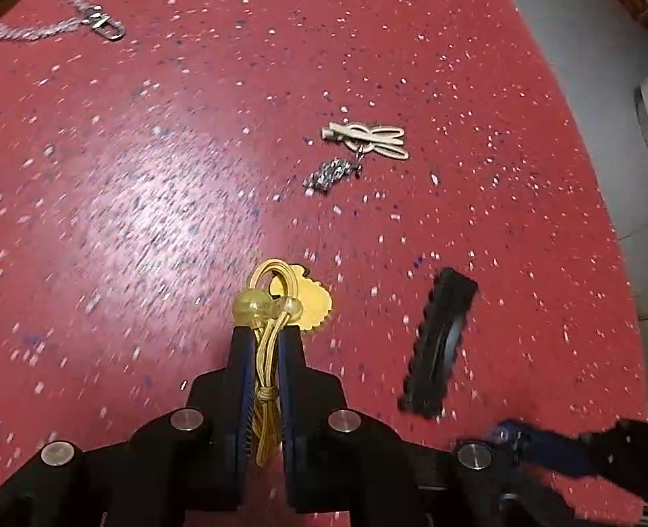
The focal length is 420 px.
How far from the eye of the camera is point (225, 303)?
186 mm

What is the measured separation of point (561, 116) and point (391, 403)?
1.013 feet

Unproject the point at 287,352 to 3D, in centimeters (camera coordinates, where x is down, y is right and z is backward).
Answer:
(2.2, -0.9, -10.2)

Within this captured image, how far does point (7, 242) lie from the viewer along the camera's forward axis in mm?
151

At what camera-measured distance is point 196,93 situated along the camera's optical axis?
0.661 feet

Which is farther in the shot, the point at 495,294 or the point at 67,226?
the point at 495,294

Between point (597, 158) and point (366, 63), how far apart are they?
59.97 inches

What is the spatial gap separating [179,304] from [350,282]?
0.278 feet

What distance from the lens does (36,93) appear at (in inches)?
6.57

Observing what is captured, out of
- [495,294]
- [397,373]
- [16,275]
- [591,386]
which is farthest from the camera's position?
[591,386]

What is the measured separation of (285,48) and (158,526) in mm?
247

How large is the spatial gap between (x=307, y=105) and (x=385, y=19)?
114 millimetres

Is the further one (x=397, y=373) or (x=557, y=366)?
(x=557, y=366)

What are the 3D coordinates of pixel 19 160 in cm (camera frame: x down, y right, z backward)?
(-4.8, -14.7, -15.9)

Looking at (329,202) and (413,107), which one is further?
(413,107)

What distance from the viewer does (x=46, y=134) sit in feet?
0.546

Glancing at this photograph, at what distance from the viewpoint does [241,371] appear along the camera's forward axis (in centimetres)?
8.9

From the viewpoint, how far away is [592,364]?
10.93 inches

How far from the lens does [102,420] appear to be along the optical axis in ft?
0.504

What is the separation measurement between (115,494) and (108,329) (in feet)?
0.418

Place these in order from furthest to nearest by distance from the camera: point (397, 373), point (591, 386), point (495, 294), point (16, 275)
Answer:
point (591, 386), point (495, 294), point (397, 373), point (16, 275)

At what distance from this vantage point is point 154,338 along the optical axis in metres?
0.170

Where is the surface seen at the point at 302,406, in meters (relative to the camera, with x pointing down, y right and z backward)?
(0.029, -0.004, -0.082)
